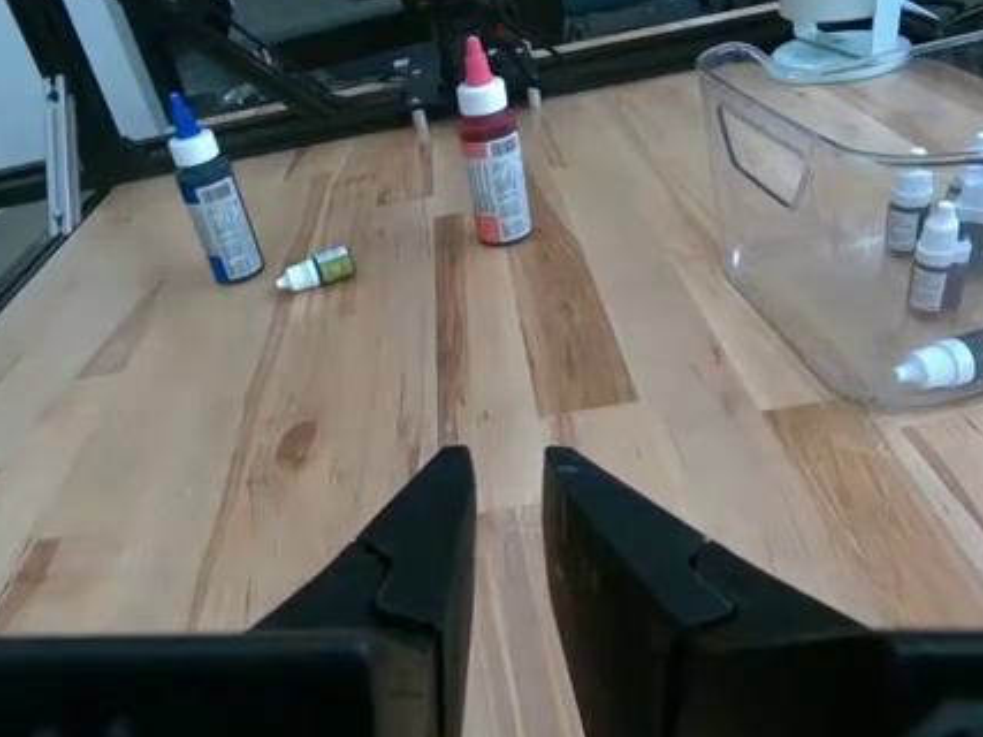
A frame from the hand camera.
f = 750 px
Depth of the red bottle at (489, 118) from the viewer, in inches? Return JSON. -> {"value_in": 16.7}
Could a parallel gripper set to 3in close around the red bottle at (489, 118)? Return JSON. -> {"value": true}
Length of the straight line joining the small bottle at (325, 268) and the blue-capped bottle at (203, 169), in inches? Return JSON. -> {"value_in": 3.8}
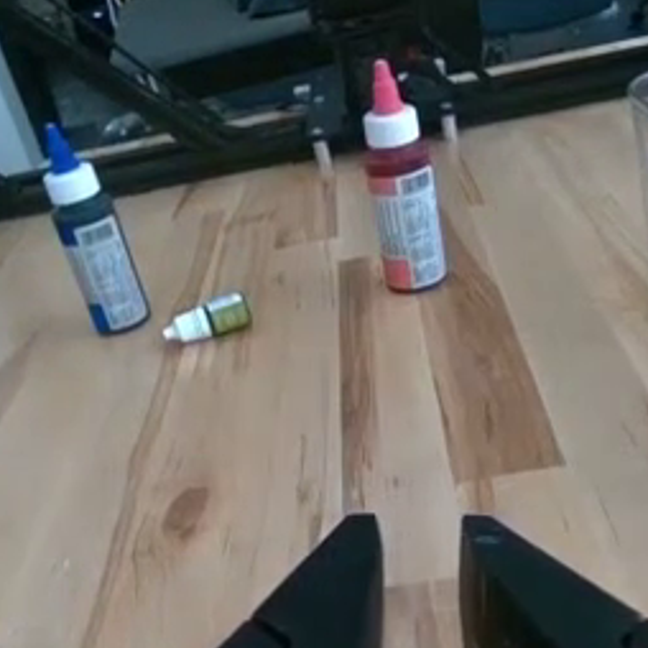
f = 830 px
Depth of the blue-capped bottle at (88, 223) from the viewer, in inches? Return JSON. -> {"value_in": 18.1}
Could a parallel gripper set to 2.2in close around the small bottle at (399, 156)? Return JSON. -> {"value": true}
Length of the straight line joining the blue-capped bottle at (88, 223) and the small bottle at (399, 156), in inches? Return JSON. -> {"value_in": 6.9}
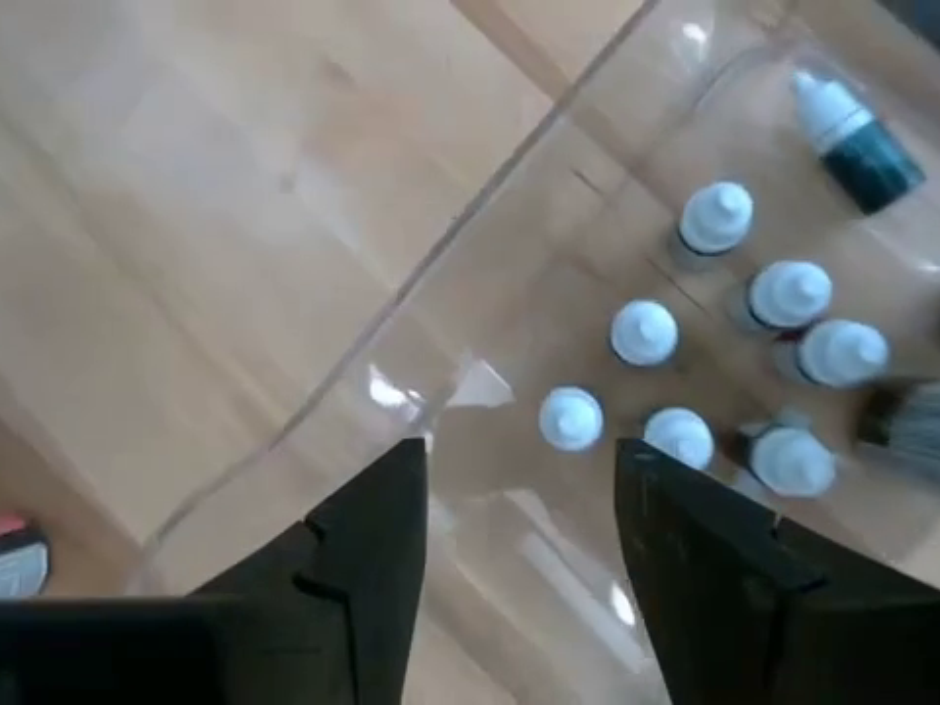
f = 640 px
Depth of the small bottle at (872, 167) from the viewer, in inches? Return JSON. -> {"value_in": 7.3}
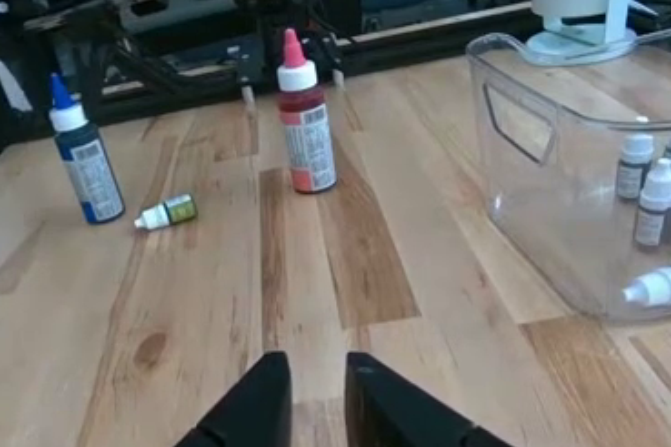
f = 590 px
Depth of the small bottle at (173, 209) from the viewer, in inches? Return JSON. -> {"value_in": 18.1}
